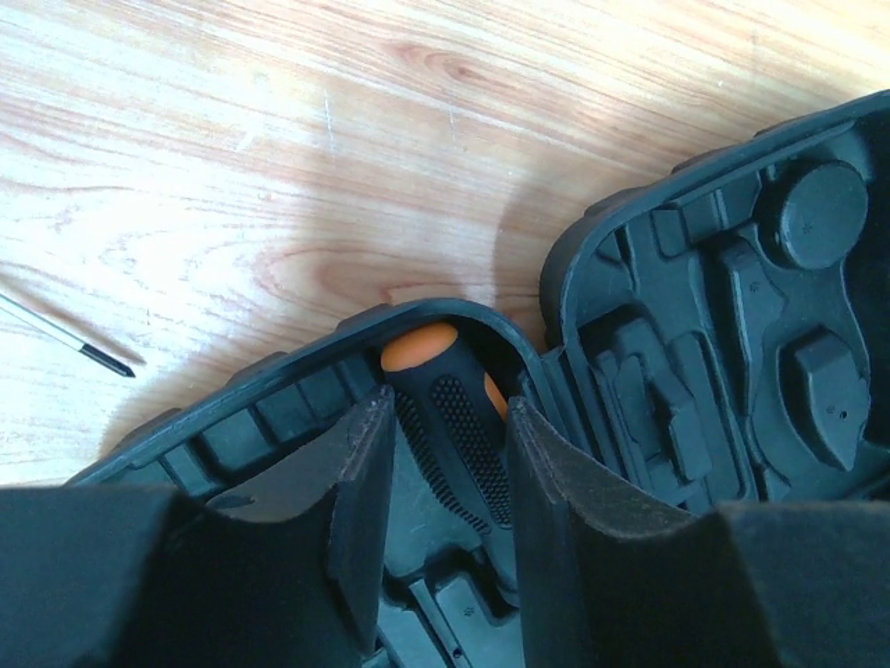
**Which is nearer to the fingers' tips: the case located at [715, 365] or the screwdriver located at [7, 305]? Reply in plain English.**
That would be the case.

